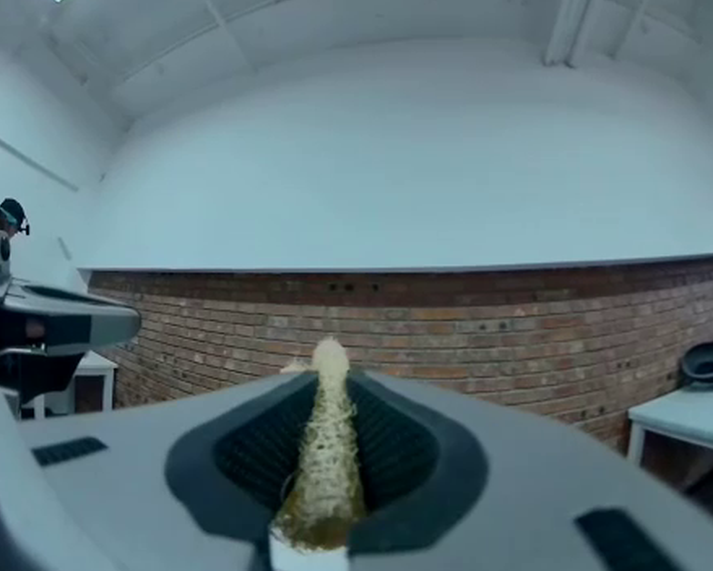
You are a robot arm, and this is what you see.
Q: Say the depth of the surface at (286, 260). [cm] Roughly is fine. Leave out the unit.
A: 102
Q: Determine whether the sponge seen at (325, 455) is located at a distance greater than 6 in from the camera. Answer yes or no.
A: No
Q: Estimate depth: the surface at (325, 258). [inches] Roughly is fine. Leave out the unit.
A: 39
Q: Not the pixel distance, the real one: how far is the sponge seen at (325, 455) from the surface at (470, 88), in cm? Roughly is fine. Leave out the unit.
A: 162
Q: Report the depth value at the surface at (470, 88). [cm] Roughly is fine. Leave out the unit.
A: 104
